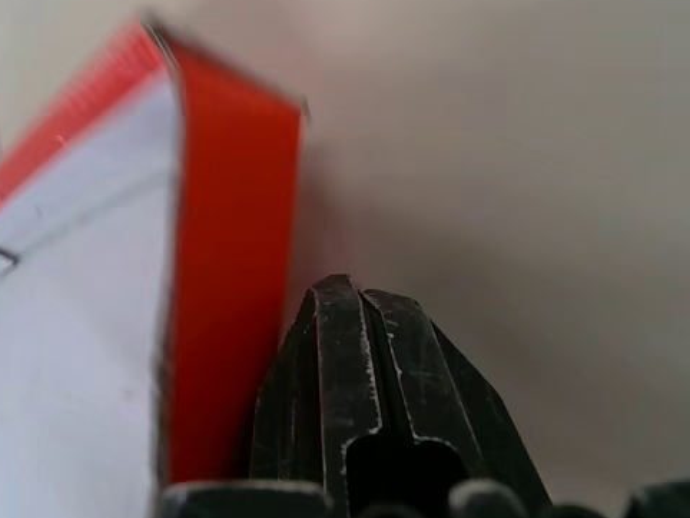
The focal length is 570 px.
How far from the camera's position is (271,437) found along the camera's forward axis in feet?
0.21

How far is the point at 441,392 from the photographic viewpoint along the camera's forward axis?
65 millimetres

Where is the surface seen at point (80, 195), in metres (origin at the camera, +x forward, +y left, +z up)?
(0.138, 0.066, 0.016)

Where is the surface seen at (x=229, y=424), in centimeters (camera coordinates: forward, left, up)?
(7.4, 1.5, -2.2)

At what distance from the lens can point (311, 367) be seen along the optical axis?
68mm

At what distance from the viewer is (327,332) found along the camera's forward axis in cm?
7.0

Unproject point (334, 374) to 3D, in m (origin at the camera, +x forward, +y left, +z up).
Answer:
(0.065, 0.001, -0.013)

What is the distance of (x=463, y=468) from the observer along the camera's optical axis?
57mm

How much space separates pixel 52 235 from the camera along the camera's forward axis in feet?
0.51

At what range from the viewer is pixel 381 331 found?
0.239 ft

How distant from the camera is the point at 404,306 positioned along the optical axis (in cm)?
7.7

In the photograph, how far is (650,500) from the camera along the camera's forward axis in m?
0.05
